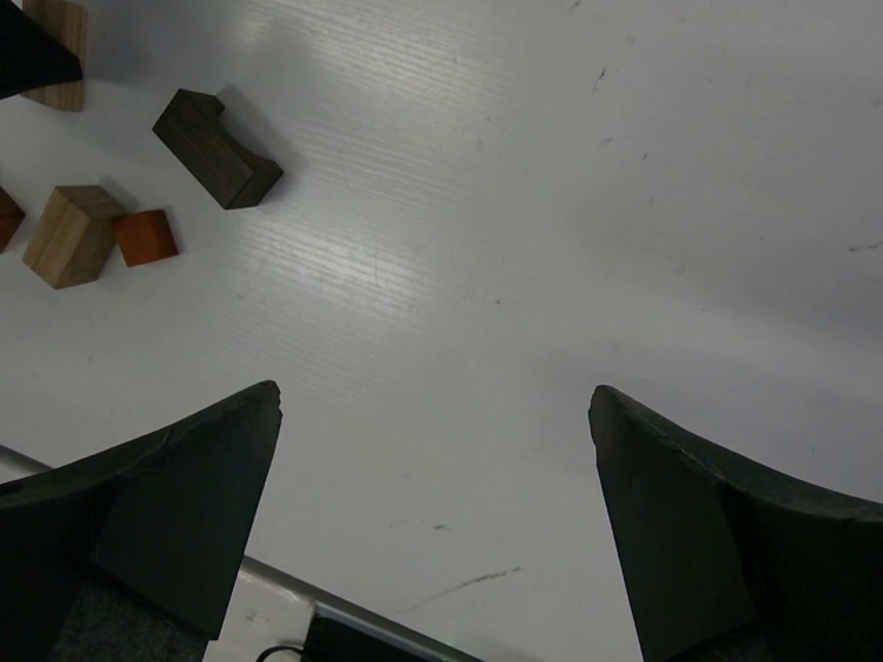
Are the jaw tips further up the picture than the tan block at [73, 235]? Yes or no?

No.

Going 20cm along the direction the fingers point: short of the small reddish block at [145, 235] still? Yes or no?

No.

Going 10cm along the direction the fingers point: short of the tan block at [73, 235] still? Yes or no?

Yes.

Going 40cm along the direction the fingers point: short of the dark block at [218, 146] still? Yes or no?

No.

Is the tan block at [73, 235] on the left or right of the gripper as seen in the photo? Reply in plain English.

Looks like left.

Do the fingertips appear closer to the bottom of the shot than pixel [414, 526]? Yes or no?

No.

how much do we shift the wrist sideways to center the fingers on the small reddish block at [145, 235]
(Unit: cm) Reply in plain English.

Maybe 18.4cm to the left.

